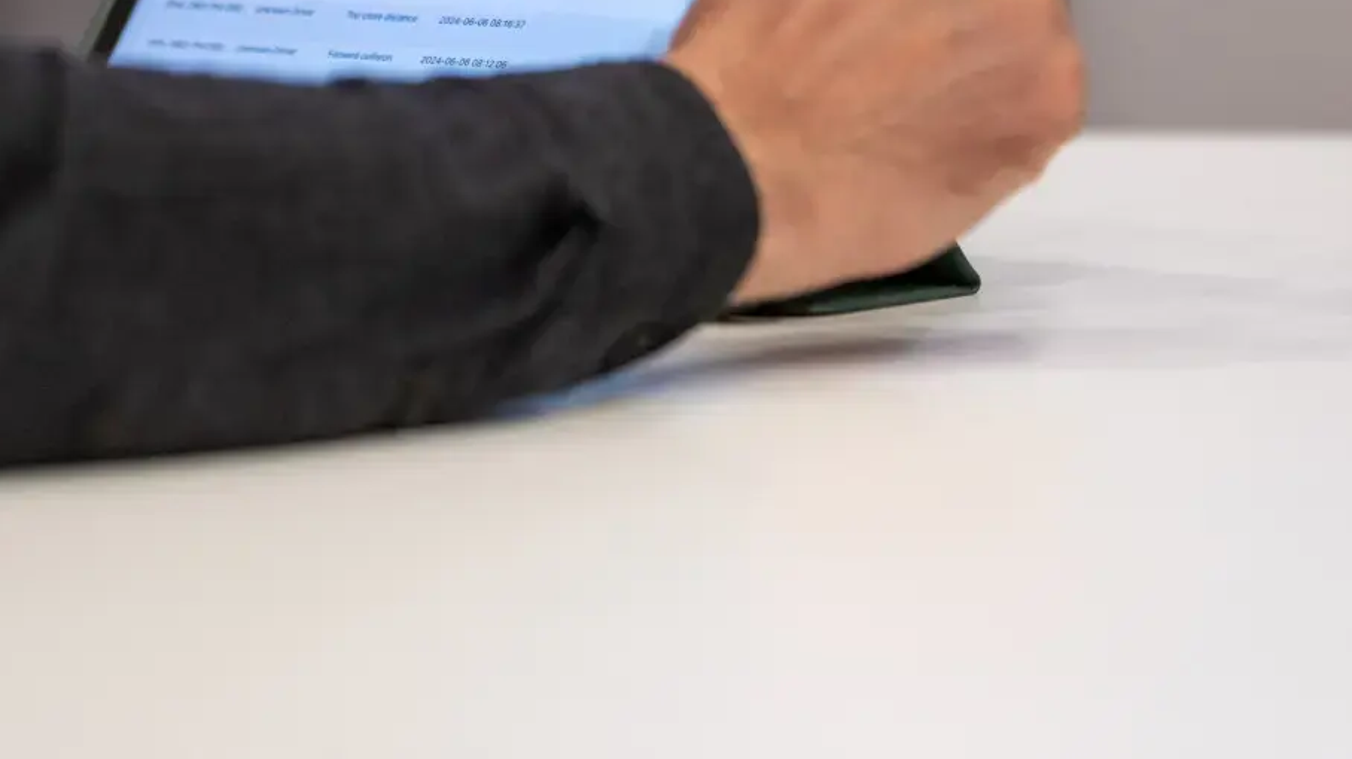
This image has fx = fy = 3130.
Calculate the distance from the sleeve cuff at (x=657, y=197) to the surface at (x=212, y=529). No need to be exact. Answer in a sentence.
Answer:
The straight-line distance between the sleeve cuff at (x=657, y=197) and the surface at (x=212, y=529) is 0.15 m.
What's the z-distance of the sleeve cuff from the camera? No need to be exact. Answer in a sentence.
Answer:
Relative to the camera, the sleeve cuff sits at a depth of 0.82 m.
How far is the surface at (x=109, y=427) from where the picture was taken? No need to be exact. Answer in a sentence.
Answer:
Seen from the camera, the surface at (x=109, y=427) lies at a depth of 0.81 m.
distance from camera to the surface at (x=1047, y=500)? No need to be exact. Answer in a sentence.
Answer:
In this image, the depth of the surface at (x=1047, y=500) is roughly 0.79 m.
For this image, determine the depth of the surface at (x=200, y=354). No need to be exact. Answer in a sentence.
Answer:
The surface at (x=200, y=354) sits 0.80 m from the camera.
